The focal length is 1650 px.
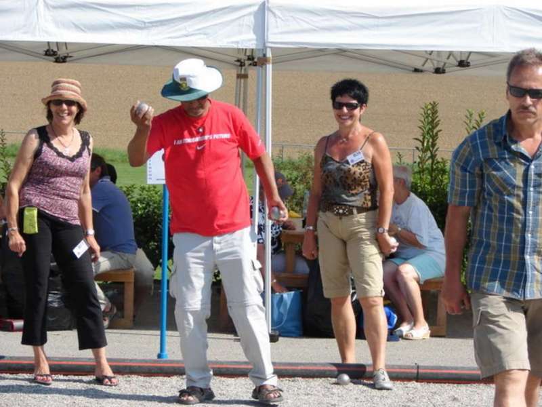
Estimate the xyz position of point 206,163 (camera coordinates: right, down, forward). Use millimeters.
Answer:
(-326, -202, 8431)

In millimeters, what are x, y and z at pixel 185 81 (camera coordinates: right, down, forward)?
(-429, -617, 8356)

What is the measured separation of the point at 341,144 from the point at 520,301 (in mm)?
3459

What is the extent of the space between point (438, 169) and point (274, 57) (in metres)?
2.16

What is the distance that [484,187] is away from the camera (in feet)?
20.6

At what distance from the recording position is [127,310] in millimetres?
12095

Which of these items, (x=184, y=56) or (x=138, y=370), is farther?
(x=184, y=56)

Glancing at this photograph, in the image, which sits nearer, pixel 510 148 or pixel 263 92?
pixel 510 148

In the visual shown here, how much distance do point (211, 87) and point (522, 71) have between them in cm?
260

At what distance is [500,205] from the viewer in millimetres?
6208

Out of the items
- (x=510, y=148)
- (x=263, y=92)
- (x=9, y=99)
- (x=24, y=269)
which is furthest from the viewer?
(x=9, y=99)

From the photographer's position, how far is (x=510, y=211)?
6179mm

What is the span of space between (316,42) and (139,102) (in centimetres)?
271

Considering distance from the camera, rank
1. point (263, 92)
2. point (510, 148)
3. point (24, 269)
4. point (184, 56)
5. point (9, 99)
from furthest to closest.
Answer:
point (9, 99) > point (184, 56) > point (263, 92) > point (24, 269) > point (510, 148)

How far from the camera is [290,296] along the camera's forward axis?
1168cm

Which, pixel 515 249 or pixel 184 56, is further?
pixel 184 56

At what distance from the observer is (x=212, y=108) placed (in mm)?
8601

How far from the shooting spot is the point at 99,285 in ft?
43.9

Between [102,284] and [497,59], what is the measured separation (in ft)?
12.4

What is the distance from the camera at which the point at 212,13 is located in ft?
34.0

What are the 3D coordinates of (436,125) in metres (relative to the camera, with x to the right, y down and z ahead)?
(1.59, -0.75, 15.92)

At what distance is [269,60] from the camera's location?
10.6 meters

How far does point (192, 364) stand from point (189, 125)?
4.08ft
